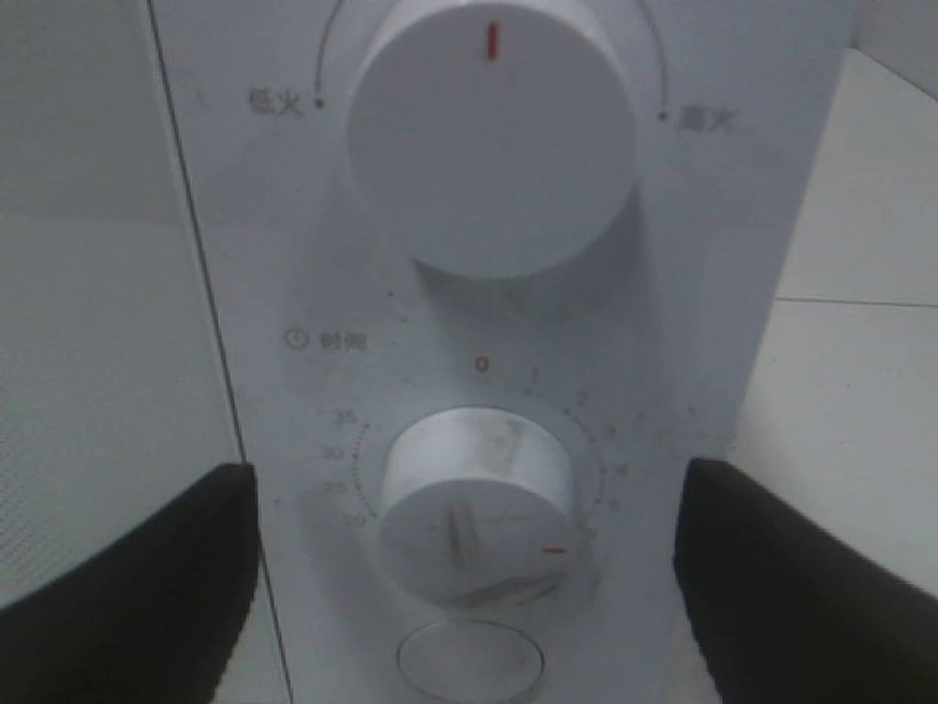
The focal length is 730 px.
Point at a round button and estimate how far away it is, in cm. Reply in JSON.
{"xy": [469, 659], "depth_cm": 17.8}
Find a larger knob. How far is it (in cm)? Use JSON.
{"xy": [494, 140], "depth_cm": 9.0}
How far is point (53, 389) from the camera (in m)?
0.139
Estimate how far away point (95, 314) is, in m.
0.129
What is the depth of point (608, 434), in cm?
13.6
